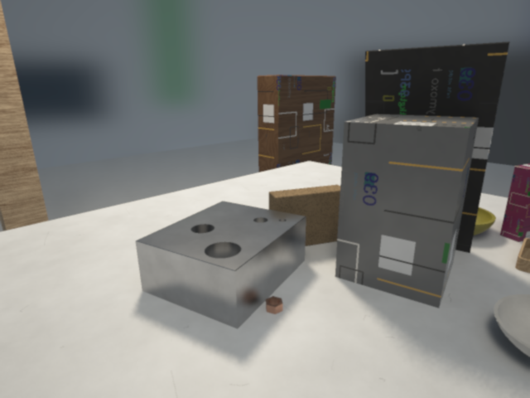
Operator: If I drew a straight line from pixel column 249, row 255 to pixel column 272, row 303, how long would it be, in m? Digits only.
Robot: 0.060
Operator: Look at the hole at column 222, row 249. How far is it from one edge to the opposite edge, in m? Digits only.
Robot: 0.035
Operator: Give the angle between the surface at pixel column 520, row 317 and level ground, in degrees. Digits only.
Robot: 37
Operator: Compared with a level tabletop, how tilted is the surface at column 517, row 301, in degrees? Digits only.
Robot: 62
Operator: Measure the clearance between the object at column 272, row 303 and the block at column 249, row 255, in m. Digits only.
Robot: 0.005
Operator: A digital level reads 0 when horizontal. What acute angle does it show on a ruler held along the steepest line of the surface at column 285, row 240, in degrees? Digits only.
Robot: 90
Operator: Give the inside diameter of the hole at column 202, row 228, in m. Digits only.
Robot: 0.026
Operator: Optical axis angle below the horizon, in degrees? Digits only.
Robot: 18
